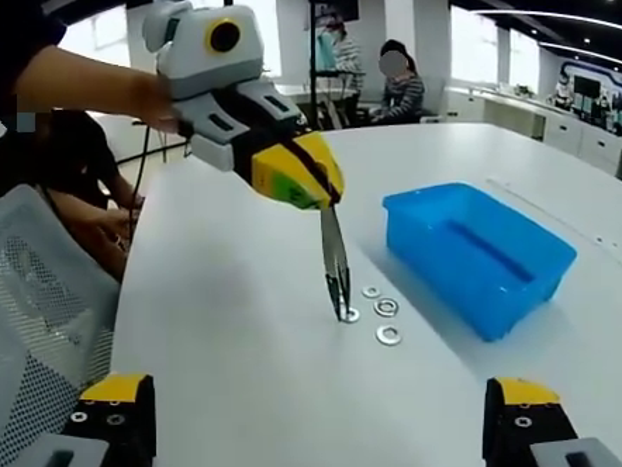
Input: Of the surface at (232,203) and the surface at (342,338), which has the smaller depth?
[1] the surface at (342,338)
[2] the surface at (232,203)
Output: [1] the surface at (342,338)
Input: The surface at (246,397) — depth?
[1] 16.7 cm
[2] 8.0 cm
Output: [1] 16.7 cm
Input: Give the depth of the surface at (254,300) relative to the camera.
[1] 24.8 cm
[2] 39.4 cm
[3] 15.6 cm
Output: [1] 24.8 cm
Input: Looking at this photo, what's the depth of the surface at (541,393)?
[1] 6.8 cm
[2] 3.3 cm
Output: [1] 6.8 cm
Input: I'm trying to figure out if the surface at (335,259) or the surface at (137,273) is closer to the camera. Which?
[1] the surface at (335,259)
[2] the surface at (137,273)
Output: [1] the surface at (335,259)
